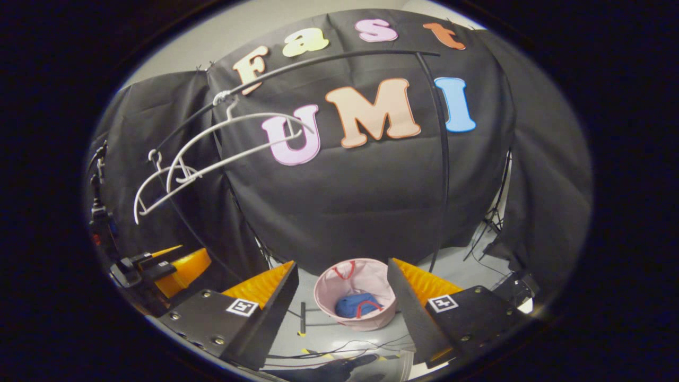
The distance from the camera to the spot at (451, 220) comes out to 80.1 cm.
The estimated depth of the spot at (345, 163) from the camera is 73.8 cm.
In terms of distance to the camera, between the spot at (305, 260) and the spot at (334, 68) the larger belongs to the spot at (305, 260).
